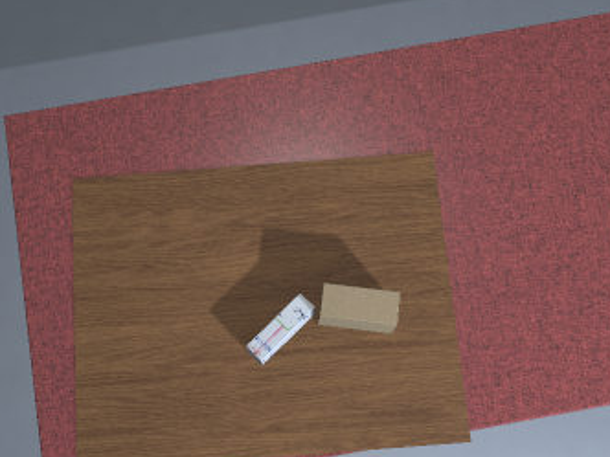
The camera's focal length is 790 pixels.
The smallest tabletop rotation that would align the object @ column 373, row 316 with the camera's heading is 87 deg.
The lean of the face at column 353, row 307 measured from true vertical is 90 deg.
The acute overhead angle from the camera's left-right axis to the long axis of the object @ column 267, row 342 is 46 deg.
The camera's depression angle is 71 deg.
